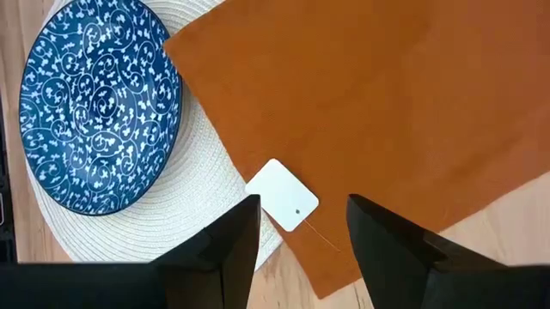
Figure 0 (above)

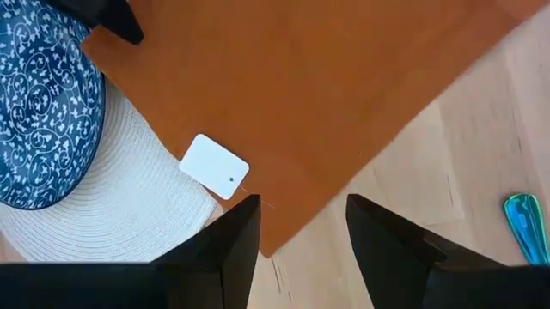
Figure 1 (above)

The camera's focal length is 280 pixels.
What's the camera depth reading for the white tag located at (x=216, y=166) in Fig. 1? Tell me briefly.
Roughly 227 mm from the viewpoint.
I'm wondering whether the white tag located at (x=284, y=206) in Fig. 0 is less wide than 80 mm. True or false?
true
